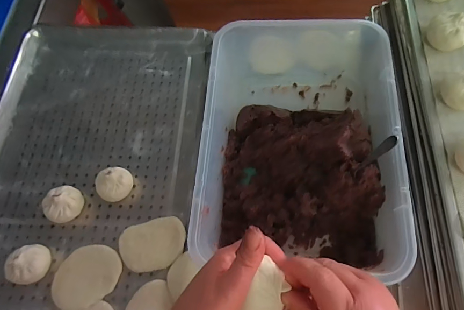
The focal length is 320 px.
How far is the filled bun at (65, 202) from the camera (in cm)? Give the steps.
Edge pixels: (41, 203), (84, 203)
True size: about 7.0 cm
Size in the image = 84 - 41 = 43 px
Distance = focal length * true size / size in the image = 320 * 7.0 / 43 = 52.1 cm
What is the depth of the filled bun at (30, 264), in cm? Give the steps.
Edge pixels: (4, 264), (51, 264)
True size: about 6.9 cm
Size in the image = 51 - 4 = 47 px
Distance = focal length * true size / size in the image = 320 * 6.9 / 47 = 47.0 cm
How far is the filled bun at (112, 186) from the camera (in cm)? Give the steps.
Edge pixels: (94, 183), (134, 183)
True size: about 6.5 cm
Size in the image = 134 - 94 = 40 px
Distance = focal length * true size / size in the image = 320 * 6.5 / 40 = 52.0 cm
